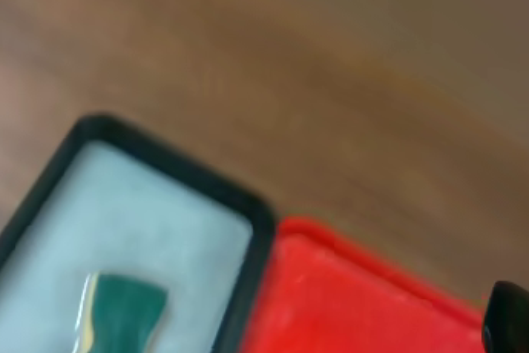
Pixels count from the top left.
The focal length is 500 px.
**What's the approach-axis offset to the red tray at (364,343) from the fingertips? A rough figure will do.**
approx. 24 cm

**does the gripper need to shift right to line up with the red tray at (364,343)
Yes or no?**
yes

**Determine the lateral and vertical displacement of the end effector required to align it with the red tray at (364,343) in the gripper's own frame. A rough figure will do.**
right by 11 cm and down by 29 cm

